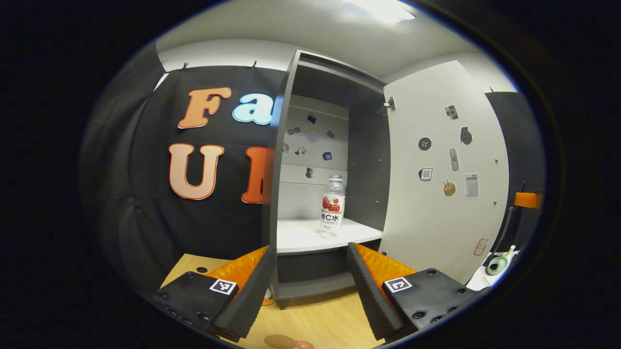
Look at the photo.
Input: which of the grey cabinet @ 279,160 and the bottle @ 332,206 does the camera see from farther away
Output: bottle
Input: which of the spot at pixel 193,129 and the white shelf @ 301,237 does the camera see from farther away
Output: spot at pixel 193,129
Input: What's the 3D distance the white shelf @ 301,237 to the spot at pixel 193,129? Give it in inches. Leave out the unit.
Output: 30.9
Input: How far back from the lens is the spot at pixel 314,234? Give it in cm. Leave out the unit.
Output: 43.0
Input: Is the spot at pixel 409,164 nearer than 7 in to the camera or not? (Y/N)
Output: N
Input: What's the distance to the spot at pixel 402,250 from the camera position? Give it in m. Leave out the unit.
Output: 0.333
